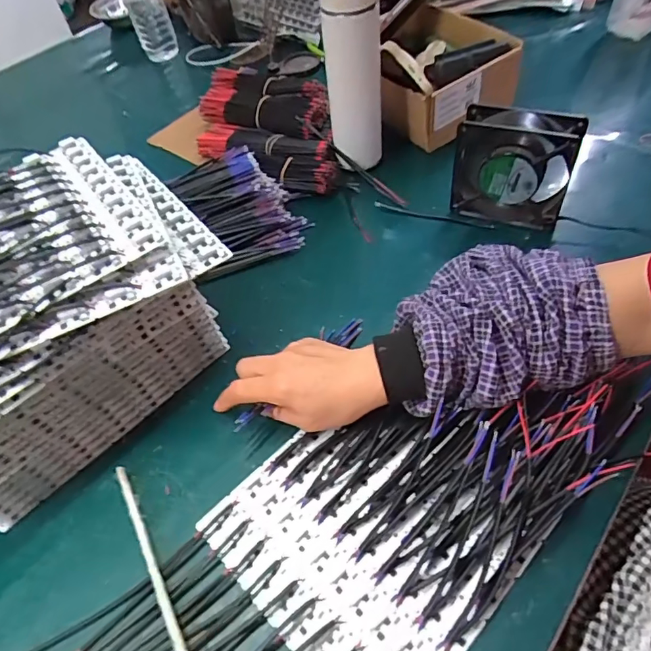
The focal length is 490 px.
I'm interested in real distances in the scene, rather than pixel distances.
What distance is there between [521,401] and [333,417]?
14.8 centimetres

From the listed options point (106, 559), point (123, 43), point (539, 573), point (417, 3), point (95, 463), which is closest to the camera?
point (539, 573)

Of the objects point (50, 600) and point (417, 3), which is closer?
point (50, 600)

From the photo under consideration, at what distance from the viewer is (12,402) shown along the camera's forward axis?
1.135ft

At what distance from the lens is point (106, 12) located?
101.7cm

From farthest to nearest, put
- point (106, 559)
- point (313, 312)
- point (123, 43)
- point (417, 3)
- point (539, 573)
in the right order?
1. point (123, 43)
2. point (417, 3)
3. point (313, 312)
4. point (106, 559)
5. point (539, 573)

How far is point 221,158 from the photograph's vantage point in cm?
66.2

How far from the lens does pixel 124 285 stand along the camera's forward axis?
35.5 cm

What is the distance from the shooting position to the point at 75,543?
1.275 ft

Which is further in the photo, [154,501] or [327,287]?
[327,287]

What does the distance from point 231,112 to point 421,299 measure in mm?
465

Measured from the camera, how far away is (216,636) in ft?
1.115

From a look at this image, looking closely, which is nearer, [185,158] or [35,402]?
[35,402]

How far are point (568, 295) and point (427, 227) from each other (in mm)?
249

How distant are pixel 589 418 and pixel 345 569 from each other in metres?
0.218

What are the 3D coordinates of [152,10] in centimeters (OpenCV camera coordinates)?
(-29.8, -54.2, 83.8)

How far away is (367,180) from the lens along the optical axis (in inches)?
24.74

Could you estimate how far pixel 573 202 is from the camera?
576 mm

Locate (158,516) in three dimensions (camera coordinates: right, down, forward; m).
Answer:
(-0.135, 0.155, 0.396)

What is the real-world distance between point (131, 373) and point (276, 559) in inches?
7.69

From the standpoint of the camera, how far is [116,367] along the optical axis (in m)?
0.404

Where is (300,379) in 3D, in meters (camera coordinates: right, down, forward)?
(-0.021, 0.044, 0.396)

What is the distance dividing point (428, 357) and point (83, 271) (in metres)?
0.261
